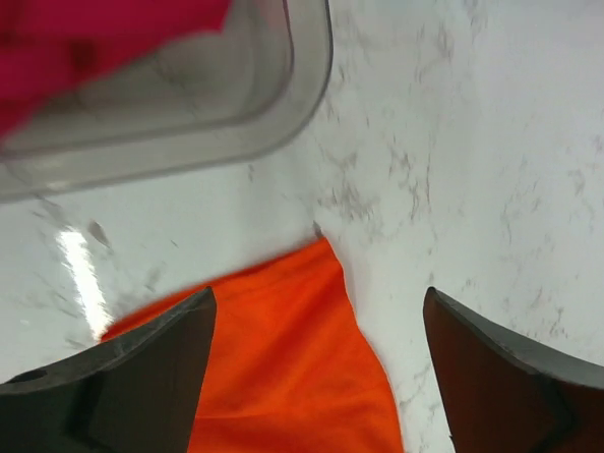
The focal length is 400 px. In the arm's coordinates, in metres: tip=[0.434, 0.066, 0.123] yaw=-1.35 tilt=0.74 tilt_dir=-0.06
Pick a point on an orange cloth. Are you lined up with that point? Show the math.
Orange cloth: at (297, 412)
Where the gripper would land, going straight down: (278, 251)
Offset right in the picture ≈ 0.010 m
Offset up in the picture ≈ -0.114 m
Picture right, in the arm's axes = (cos(yaw), sin(yaw)) = (cos(-1.35), sin(-1.35)) = (0.219, -0.976)
Picture up, in the arm's axes = (-sin(yaw), cos(yaw)) = (0.976, 0.219)
Move = offset right × picture right + offset up × picture up = 0.010 × (0.219, -0.976) + (-0.114) × (0.976, 0.219) = (-0.109, -0.035) m
New position = tip + move = (0.434, 0.066) + (-0.109, -0.035) = (0.325, 0.031) m
Distance to move = √((-0.109)² + (-0.035)²) = 0.114 m
Lined up (within 0.02 m)? 0.114 ≥ 0.02, so no
